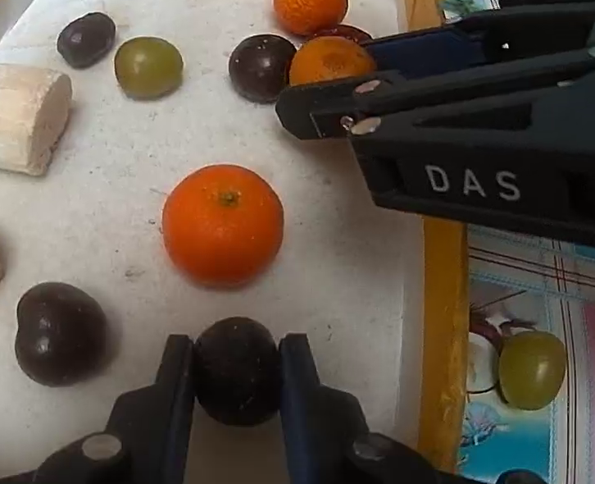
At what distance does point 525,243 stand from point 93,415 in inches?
6.68

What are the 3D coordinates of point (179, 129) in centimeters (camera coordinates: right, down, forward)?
(-4.3, -4.2, 17.9)

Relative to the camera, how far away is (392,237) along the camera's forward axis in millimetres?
174

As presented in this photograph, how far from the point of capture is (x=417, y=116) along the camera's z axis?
0.099m

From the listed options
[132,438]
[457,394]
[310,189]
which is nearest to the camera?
[132,438]

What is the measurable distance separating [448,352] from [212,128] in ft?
0.379

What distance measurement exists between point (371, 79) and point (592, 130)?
0.076m

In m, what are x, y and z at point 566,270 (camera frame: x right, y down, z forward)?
(0.114, 0.013, 0.190)

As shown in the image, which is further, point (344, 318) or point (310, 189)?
point (310, 189)

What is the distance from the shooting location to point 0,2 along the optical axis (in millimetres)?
171

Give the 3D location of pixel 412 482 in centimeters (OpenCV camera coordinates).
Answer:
(1.9, 3.8, 7.2)

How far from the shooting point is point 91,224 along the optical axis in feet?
0.499

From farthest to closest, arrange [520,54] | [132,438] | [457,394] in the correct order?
1. [520,54]
2. [457,394]
3. [132,438]

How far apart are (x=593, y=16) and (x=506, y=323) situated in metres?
0.107

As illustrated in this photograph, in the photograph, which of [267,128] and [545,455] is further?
[267,128]

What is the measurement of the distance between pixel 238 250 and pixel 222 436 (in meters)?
0.051

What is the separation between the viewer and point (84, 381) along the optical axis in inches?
5.05

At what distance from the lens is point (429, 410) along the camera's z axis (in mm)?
126

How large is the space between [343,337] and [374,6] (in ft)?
0.589

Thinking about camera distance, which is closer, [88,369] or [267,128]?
[88,369]

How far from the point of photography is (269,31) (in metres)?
0.217

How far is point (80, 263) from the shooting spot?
0.145 meters

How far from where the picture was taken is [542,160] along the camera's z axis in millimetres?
71
